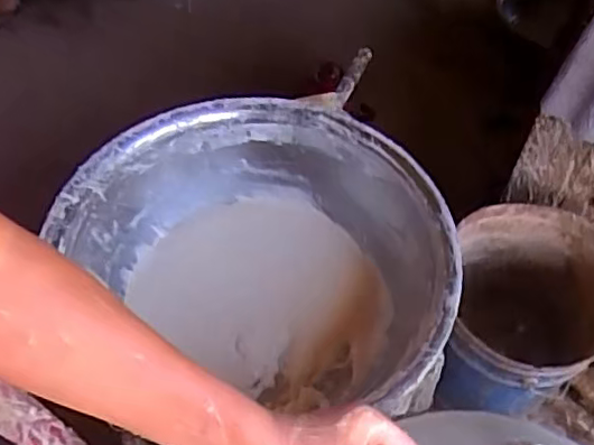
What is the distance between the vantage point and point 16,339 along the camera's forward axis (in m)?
0.407

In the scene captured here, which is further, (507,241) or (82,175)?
(507,241)

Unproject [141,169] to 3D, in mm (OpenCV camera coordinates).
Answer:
(-233, -80, 1032)

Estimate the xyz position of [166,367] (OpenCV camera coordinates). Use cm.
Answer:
(-8.2, 9.1, 43.4)

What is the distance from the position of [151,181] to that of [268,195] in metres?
0.198

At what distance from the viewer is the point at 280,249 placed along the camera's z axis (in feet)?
3.627

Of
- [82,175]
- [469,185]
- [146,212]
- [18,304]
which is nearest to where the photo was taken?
[18,304]

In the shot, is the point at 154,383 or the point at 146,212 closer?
the point at 154,383

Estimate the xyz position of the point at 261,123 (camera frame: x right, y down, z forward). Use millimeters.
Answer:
(-56, -159, 1083)

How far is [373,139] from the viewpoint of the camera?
104.0cm

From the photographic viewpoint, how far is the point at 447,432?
582 mm

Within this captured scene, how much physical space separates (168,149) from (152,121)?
5.6 centimetres

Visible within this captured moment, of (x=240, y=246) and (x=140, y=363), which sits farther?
(x=240, y=246)

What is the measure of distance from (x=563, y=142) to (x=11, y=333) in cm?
102.3

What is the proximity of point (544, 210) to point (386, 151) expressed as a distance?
1.183 ft

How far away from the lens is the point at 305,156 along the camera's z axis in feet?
3.655

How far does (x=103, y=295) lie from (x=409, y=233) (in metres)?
0.636

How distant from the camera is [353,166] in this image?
108.1 centimetres

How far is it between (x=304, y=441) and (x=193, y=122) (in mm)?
714

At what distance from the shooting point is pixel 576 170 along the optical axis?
1.190 metres

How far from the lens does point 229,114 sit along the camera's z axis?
1075mm

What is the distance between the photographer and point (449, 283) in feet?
2.799

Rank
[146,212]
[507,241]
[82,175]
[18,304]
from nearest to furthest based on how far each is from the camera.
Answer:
[18,304] < [82,175] < [146,212] < [507,241]
